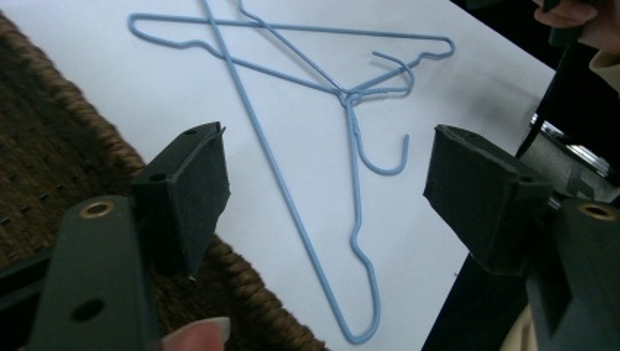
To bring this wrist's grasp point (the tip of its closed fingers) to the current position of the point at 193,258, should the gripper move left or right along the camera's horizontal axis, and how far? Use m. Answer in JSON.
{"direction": "left", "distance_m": 0.036}

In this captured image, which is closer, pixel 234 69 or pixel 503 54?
pixel 234 69

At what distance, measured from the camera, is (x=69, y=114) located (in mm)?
124

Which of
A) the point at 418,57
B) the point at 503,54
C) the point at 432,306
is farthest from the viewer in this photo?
the point at 503,54

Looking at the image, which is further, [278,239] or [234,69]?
[234,69]

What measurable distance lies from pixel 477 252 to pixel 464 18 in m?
0.516

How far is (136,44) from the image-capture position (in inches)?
11.43

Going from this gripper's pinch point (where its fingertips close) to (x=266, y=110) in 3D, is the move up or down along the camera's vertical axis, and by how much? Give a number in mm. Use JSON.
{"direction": "up", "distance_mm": 56}

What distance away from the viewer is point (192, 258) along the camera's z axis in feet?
0.274

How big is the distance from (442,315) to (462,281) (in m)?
0.039

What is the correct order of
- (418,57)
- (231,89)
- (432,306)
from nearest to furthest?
(432,306) < (231,89) < (418,57)

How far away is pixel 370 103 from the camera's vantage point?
13.28 inches

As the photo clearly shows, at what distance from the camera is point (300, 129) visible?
294mm

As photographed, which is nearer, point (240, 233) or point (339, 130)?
point (240, 233)

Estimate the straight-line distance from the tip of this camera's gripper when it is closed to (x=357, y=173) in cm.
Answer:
18.1

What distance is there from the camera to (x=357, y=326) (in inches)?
8.73

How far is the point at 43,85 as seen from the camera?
12.3 centimetres

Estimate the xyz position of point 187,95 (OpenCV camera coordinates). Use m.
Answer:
(-0.108, -0.070, 0.279)

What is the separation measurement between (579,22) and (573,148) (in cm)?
134.6

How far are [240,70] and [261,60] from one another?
27 mm

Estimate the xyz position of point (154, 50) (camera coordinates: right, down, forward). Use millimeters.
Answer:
(-145, -116, 293)

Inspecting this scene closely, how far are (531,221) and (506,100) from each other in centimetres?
40.5

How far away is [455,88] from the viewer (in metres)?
0.392

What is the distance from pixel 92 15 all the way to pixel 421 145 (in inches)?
13.43

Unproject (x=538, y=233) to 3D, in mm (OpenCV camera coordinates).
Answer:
(54, 14, 74)

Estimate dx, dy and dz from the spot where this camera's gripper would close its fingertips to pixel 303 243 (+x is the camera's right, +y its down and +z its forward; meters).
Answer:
(-0.010, 0.056, 0.134)

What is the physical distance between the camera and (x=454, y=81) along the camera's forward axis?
39.9cm
